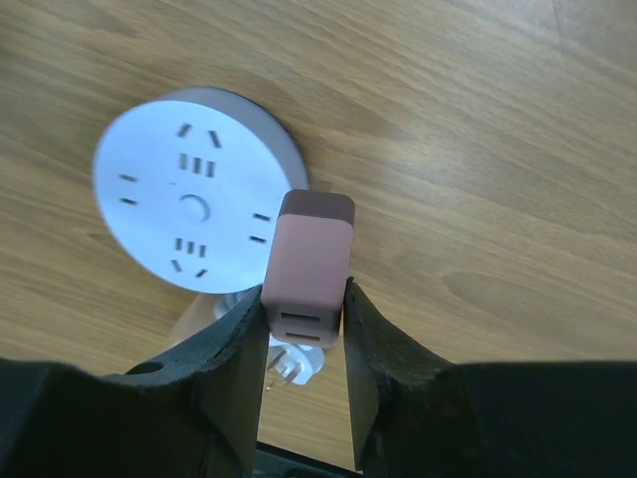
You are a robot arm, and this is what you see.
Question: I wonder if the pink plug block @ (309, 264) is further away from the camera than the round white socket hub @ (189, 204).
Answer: nope

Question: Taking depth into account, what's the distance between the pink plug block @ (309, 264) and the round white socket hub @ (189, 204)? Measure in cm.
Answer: approx. 8.5 cm

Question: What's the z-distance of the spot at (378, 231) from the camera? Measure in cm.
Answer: approx. 21.7 cm

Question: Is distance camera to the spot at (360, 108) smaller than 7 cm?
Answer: nope

